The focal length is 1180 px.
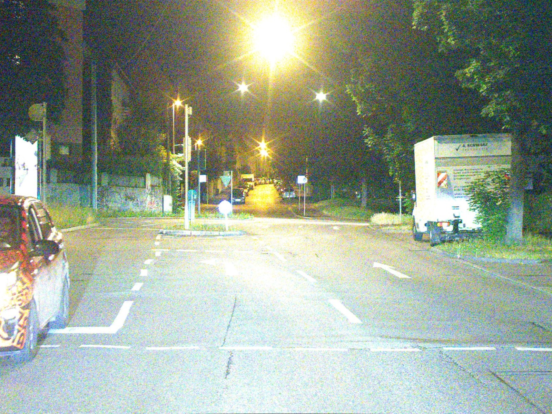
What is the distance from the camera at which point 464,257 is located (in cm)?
2758

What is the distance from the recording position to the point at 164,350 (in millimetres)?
11424

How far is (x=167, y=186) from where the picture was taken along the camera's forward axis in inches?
2929

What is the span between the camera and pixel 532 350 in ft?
38.0

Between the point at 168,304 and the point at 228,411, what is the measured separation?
7.65 m

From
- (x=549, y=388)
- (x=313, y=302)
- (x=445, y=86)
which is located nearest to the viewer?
(x=549, y=388)

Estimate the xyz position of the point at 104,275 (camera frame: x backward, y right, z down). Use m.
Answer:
(-20.66, -3.00, 1.18)

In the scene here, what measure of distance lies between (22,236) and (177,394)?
3917 mm

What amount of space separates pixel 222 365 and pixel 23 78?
40.8 m

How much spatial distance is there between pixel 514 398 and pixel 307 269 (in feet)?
46.9

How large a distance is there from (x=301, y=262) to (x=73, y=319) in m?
12.7

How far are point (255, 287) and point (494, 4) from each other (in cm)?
1063

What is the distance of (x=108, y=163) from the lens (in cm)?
6886

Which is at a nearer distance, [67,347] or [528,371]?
[528,371]

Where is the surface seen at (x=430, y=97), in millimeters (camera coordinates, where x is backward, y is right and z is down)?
(-42431, 5550, -3898)

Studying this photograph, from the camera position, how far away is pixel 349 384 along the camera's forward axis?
9.43m

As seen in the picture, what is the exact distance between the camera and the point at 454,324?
13877 mm

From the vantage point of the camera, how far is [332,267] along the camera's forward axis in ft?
78.5

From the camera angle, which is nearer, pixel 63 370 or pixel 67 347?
pixel 63 370

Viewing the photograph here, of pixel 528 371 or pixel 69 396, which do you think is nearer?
pixel 69 396

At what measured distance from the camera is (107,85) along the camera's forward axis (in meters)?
69.1

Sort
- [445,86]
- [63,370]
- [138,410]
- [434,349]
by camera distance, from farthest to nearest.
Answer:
[445,86] → [434,349] → [63,370] → [138,410]

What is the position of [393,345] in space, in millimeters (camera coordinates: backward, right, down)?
(-11829, 1174, 1376)
